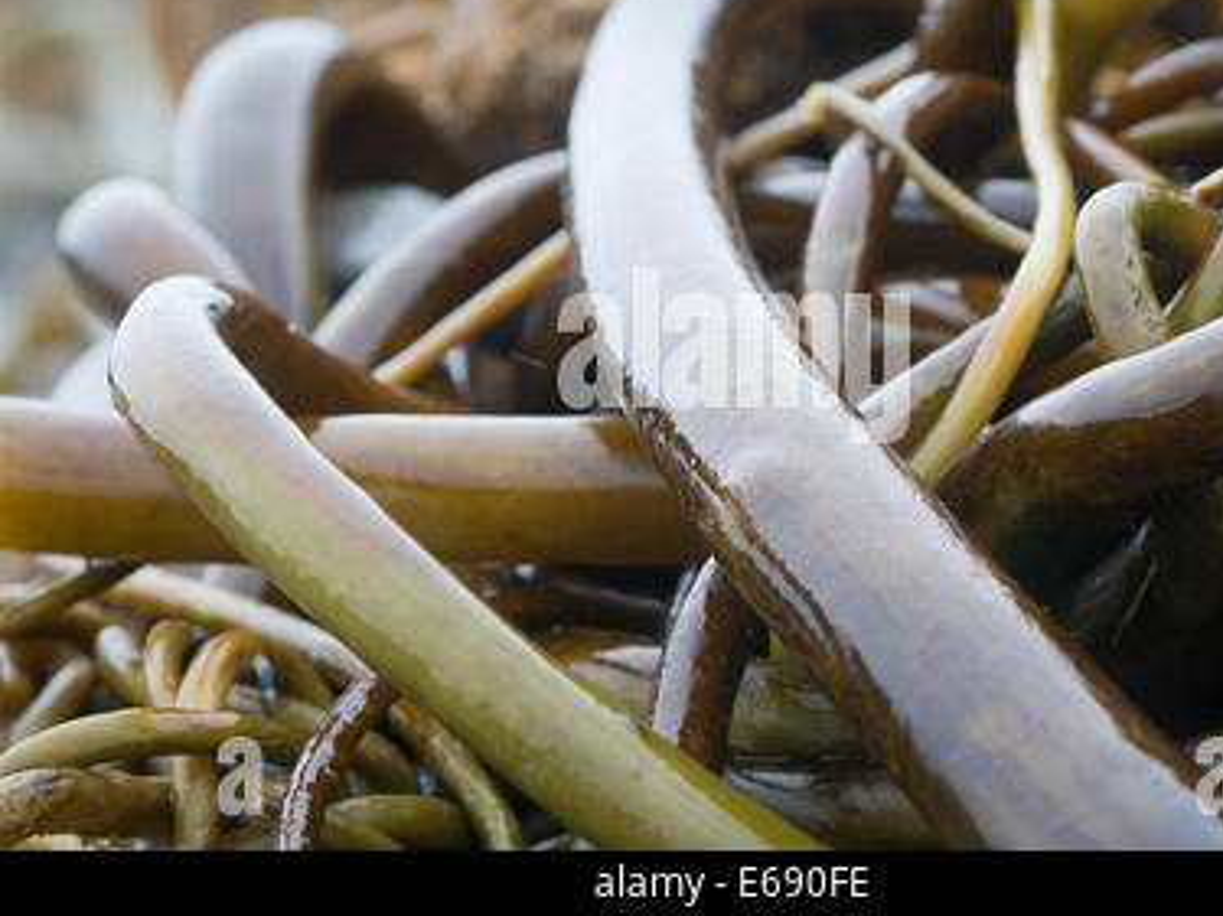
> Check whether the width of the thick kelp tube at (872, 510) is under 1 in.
No.
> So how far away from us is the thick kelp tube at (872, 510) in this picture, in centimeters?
I'd say 47.9 cm.
